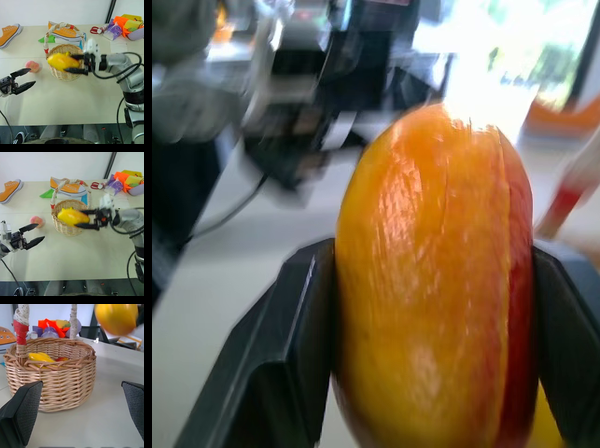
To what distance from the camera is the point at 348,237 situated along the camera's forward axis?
0.078m

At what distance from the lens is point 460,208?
0.231ft

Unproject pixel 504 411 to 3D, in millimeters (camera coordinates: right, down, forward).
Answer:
(22, 32, 62)

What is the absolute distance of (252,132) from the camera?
0.860 ft

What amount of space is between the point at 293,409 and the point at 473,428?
0.030 m

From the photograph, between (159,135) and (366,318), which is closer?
(366,318)

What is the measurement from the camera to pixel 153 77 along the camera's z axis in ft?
1.017

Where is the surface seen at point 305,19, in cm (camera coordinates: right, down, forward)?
(-4.4, -12.9, 23.4)

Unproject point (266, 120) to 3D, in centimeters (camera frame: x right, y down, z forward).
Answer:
(-7.6, -7.2, 26.0)

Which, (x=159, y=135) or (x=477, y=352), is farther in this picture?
(x=159, y=135)

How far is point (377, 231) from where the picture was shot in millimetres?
73

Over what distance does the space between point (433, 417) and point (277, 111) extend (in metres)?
0.238

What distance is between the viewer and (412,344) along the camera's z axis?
0.064m

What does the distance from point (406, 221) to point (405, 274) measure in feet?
0.034

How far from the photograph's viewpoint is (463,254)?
0.067 metres

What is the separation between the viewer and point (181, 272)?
1.188 ft

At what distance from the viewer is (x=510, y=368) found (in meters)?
0.064

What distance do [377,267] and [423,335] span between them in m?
0.015

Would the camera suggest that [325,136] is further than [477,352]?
Yes

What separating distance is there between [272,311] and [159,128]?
325 millimetres
